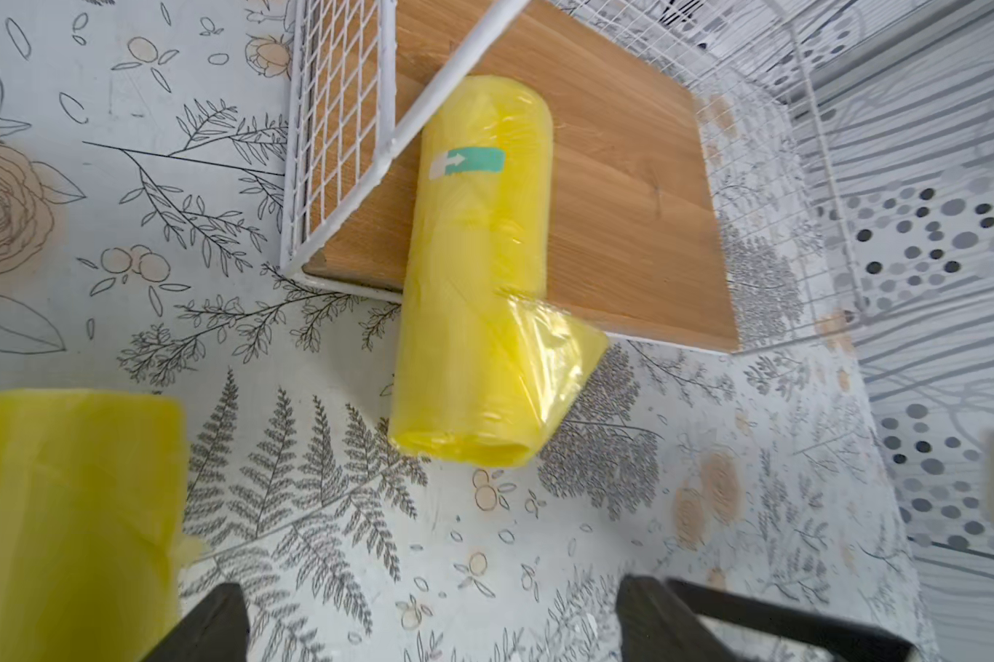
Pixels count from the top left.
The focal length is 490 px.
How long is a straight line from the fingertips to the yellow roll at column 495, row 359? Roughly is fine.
The separation between the fingertips and the yellow roll at column 495, row 359 measures 0.07m.

